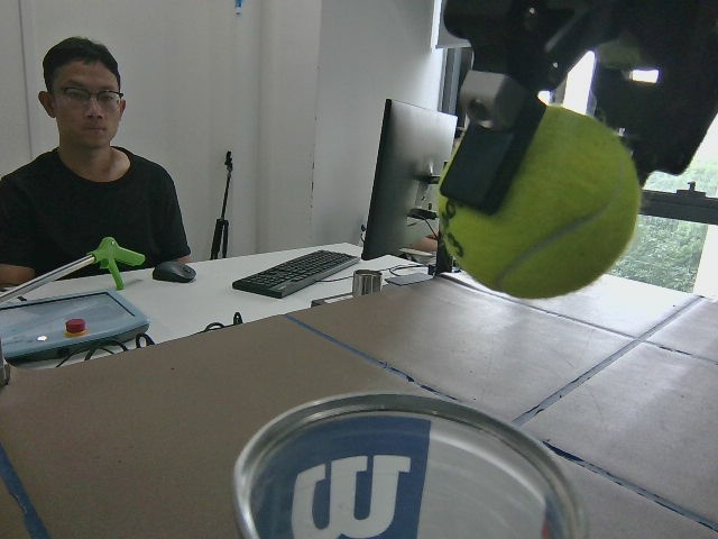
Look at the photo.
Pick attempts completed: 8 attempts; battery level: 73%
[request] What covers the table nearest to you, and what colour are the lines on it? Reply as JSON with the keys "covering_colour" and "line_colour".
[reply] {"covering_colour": "brown", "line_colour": "blue"}
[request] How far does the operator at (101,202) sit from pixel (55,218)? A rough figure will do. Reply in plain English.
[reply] About 0.1 m.
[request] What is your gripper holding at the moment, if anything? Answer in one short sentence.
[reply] My gripper is holding a yellow-green tennis ball.
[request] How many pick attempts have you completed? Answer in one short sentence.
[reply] I have completed 8 pick attempts.
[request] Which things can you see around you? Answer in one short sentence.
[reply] I can see a tennis ball, a can, a keyboard, a mouse, a monitor, a tablet-like device with a red button, and a man in a black shirt.
